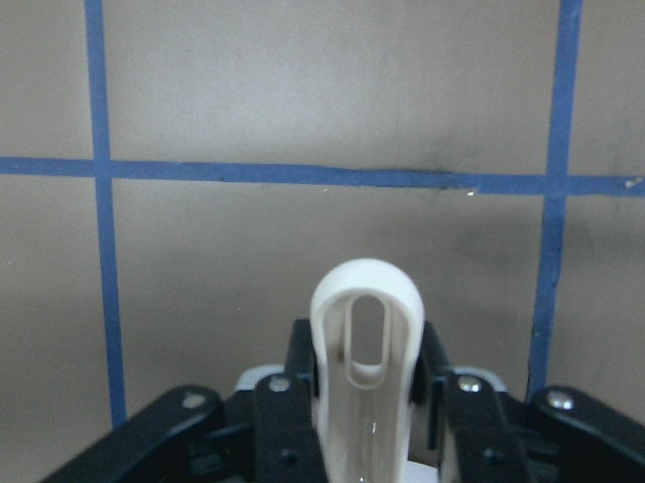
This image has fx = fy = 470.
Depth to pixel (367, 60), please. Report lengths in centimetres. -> 22.7
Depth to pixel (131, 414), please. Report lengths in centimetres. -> 27.9
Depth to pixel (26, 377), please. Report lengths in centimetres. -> 28.4
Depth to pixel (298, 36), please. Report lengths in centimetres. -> 23.0
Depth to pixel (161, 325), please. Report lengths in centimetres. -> 26.5
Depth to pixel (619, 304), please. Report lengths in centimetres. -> 22.8
